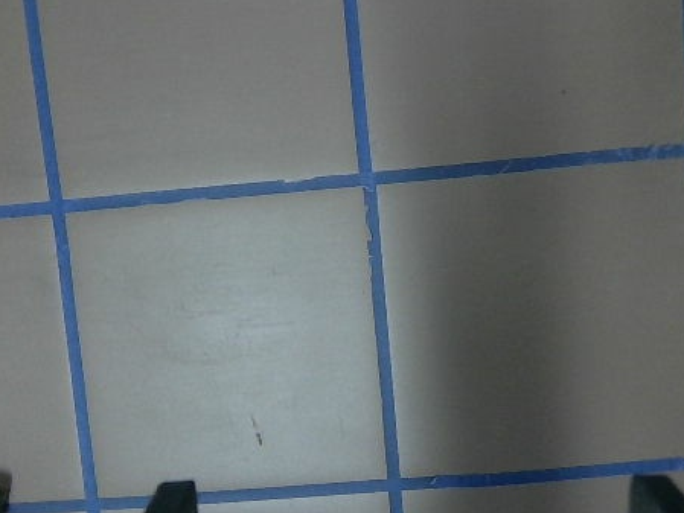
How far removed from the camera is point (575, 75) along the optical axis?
509 mm

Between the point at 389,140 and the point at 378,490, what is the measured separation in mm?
272

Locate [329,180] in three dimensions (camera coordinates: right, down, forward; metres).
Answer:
(-0.009, -0.057, 0.528)

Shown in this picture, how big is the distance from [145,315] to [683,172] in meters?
0.42

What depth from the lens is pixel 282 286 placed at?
0.54m

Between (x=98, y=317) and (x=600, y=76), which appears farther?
(x=98, y=317)

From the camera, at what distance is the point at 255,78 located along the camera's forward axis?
1.710 feet

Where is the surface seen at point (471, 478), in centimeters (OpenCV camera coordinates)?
(10.1, 17.3, 55.0)

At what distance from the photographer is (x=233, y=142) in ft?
1.73

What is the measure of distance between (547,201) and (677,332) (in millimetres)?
140

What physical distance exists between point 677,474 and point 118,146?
19.47 inches

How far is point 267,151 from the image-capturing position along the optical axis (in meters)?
0.53

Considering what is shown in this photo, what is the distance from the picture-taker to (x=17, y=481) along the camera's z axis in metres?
0.57

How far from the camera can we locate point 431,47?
0.51 meters

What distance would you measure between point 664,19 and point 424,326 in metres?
0.29

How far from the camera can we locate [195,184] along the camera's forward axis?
1.751 ft

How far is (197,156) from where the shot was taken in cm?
53.1

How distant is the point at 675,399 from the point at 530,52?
28.4cm

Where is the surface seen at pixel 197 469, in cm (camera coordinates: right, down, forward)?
(-11.4, 16.7, 56.2)
